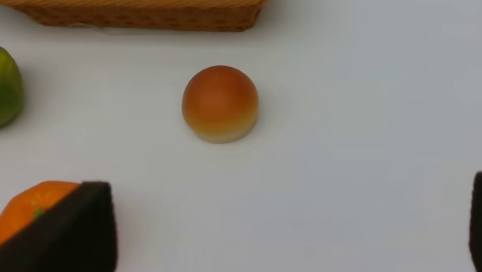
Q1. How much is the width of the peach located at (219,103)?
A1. 6.1 centimeters

